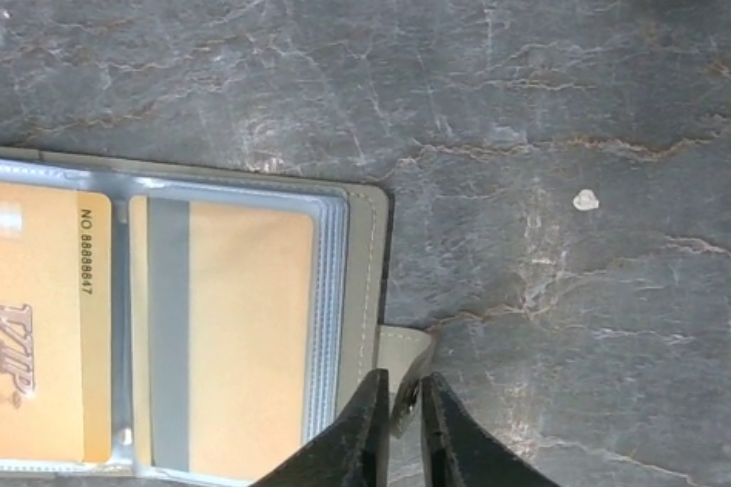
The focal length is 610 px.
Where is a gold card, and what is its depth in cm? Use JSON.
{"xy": [16, 256], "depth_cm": 17.6}
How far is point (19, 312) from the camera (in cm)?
18.0
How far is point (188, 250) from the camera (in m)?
0.181
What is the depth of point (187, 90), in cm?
17.2
